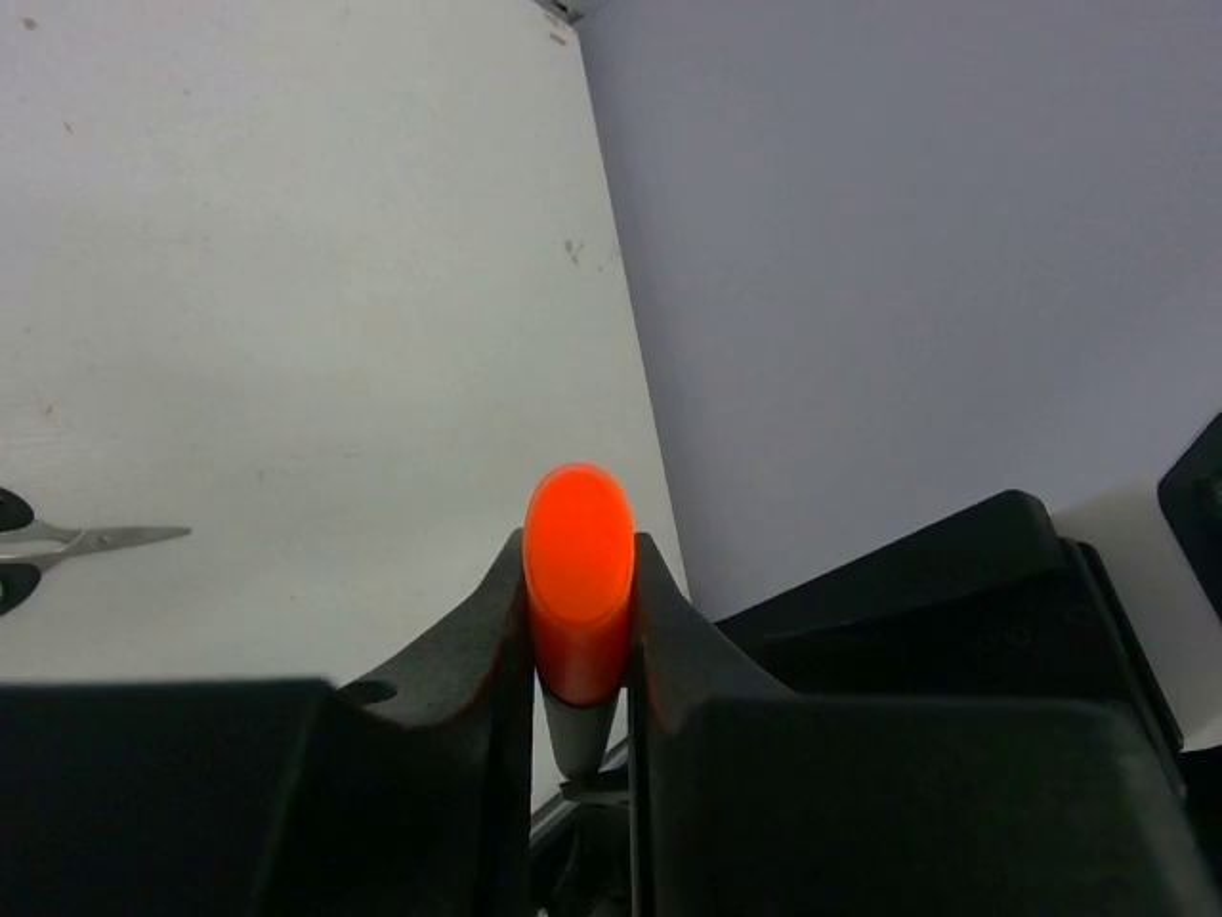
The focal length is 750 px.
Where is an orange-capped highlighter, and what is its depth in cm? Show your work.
Pixel: (579, 539)
Edges: (527, 585), (631, 585)
Apparent size = 631 - 527 = 104 px
Real size ≈ 1.4 cm
Depth = focal length · real size / apparent size = 750 · 1.4 / 104 = 10.1 cm
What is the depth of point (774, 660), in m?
0.190
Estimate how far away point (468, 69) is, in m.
0.620
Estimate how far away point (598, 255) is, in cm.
75.4
